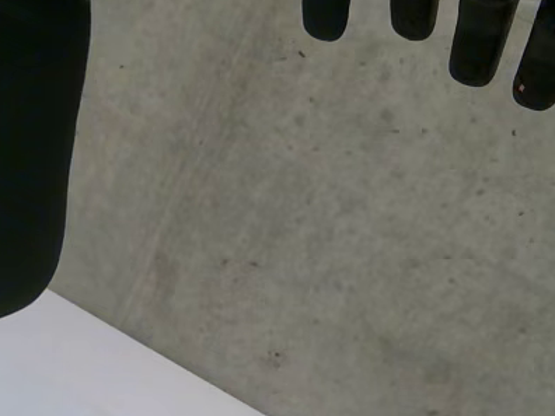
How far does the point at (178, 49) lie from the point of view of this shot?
28.0 in
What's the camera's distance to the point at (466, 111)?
24.6 in
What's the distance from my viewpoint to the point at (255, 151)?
27.2 in
